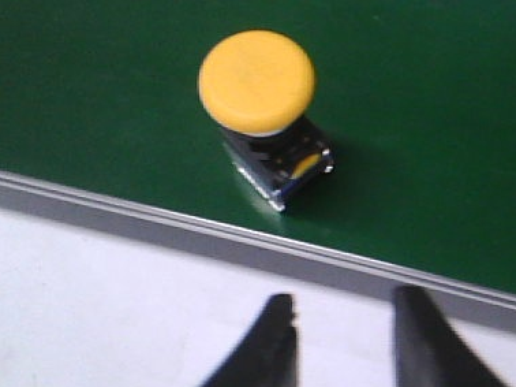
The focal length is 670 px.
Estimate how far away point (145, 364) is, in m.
0.326
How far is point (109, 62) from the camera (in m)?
0.313
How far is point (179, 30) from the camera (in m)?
0.319
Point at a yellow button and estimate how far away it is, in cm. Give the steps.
Position in the image: (258, 74)
Endpoints: (217, 121), (296, 42)
Size in the image = sqrt((296 - 217)^2 + (121 - 42)^2) = 112 px
True size: about 3.6 cm
Distance from the camera = focal length * true size / size in the image = 670 * 3.6 / 112 = 21.5 cm
